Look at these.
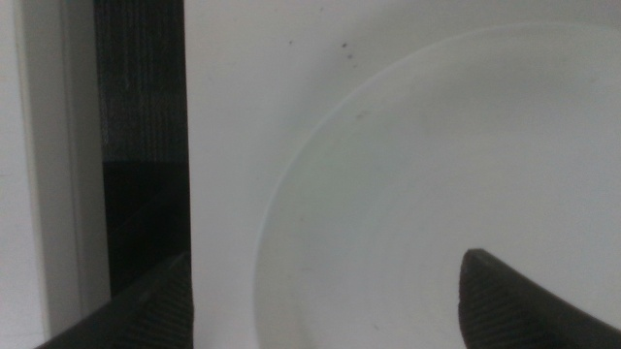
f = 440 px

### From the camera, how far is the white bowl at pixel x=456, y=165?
0.161 m

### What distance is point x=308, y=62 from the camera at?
0.155 m

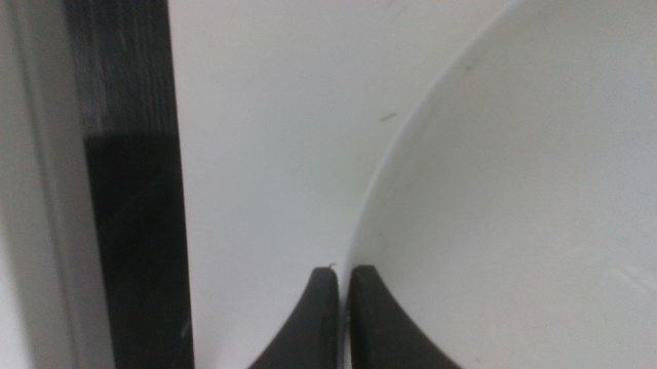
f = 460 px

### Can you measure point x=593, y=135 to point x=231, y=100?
0.109 m

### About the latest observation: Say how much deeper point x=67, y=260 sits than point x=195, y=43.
0.038 m

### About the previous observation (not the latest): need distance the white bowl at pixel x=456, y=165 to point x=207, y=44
0.099 m

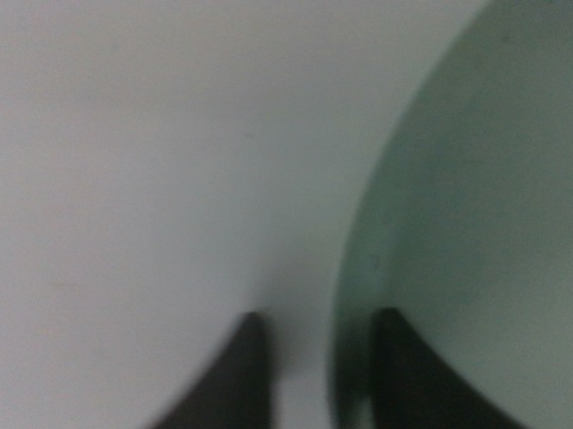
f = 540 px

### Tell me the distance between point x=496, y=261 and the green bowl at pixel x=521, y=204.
0.014 m

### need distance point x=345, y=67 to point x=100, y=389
0.091 m

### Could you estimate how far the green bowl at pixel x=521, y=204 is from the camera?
0.118 m

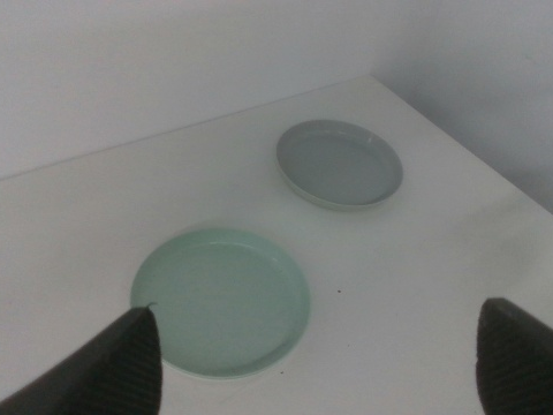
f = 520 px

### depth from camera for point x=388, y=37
0.891 m

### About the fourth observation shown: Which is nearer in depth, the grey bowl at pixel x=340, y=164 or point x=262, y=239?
point x=262, y=239

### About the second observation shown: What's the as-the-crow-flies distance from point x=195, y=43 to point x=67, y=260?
0.098 m

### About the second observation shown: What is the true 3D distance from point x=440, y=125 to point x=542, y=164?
0.034 m

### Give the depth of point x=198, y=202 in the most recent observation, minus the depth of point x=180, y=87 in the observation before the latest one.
0.546 m

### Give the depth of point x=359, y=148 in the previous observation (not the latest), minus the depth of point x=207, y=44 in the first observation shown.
-0.036 m

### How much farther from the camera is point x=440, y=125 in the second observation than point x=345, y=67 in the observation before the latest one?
0.021 m

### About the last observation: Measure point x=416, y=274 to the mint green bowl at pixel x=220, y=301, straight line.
0.236 m

